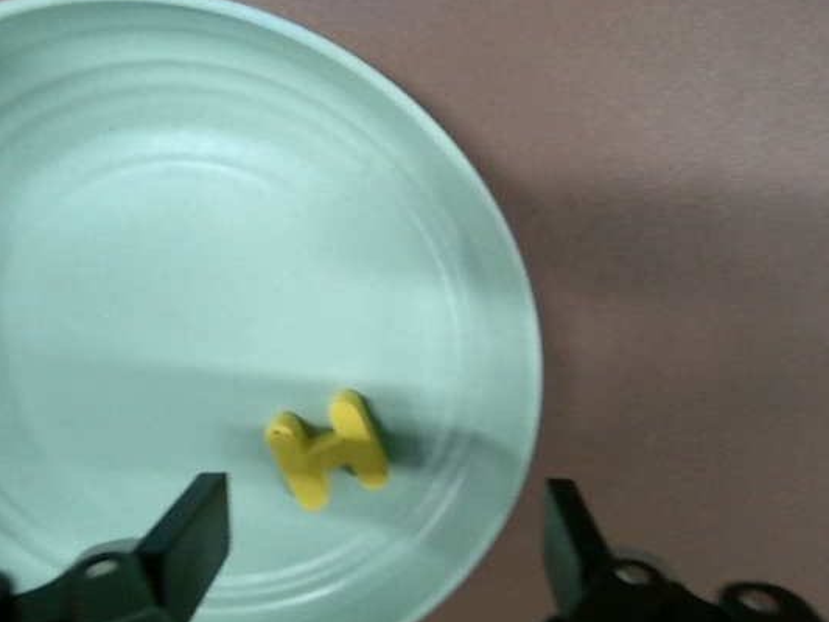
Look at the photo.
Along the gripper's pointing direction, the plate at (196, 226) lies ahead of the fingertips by 1.3cm.
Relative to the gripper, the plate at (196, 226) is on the left.
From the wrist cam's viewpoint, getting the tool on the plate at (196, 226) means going up.
